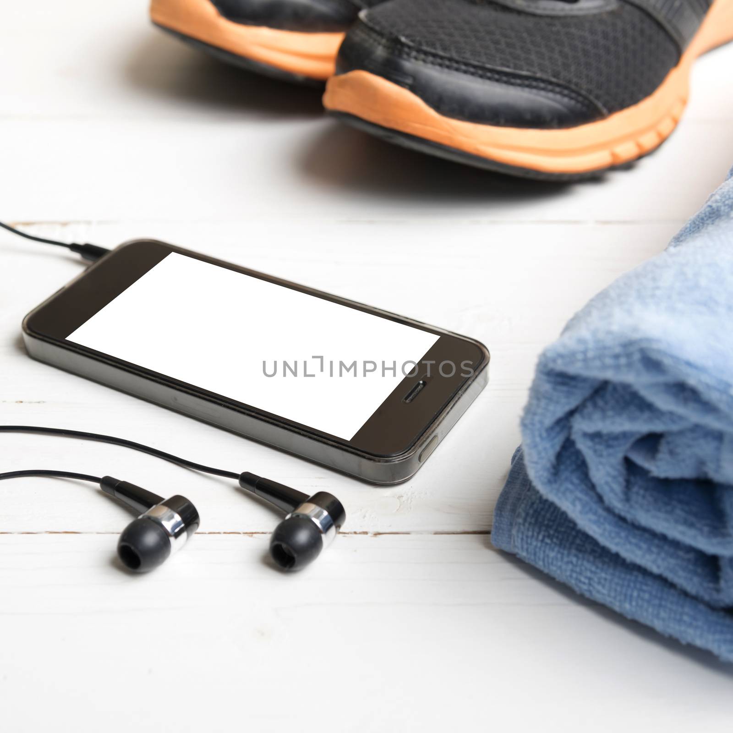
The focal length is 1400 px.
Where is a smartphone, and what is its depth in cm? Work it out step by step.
Pixel: (261, 357)
Edges: (45, 302), (462, 412)
Size in the image = sqrt((462 - 45)^2 + (412 - 302)^2) = 431 px
True size: about 12.1 cm
Depth = focal length * true size / size in the image = 1400 * 12.1 / 431 = 39.3 cm
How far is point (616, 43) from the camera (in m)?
0.481
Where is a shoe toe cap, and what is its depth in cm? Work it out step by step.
Pixel: (466, 85)
Edges: (341, 47), (603, 116)
Size in the image = sqrt((603 - 341)^2 + (116 - 47)^2) = 271 px
True size: about 8.9 cm
Depth = focal length * true size / size in the image = 1400 * 8.9 / 271 = 46.0 cm
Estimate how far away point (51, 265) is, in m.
0.452
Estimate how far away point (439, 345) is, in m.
0.393
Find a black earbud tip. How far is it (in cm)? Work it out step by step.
Pixel: (144, 545)
Edges: (128, 569), (157, 523)
Size in the image = sqrt((157 - 128)^2 + (569 - 523)^2) = 54 px
True size: about 1.3 cm
Depth = focal length * true size / size in the image = 1400 * 1.3 / 54 = 33.7 cm
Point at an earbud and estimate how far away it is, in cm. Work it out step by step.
Pixel: (298, 521)
Edges: (247, 472), (322, 549)
Size in the image = sqrt((322 - 247)^2 + (549 - 472)^2) = 107 px
True size: about 2.7 cm
Depth = focal length * true size / size in the image = 1400 * 2.7 / 107 = 35.3 cm
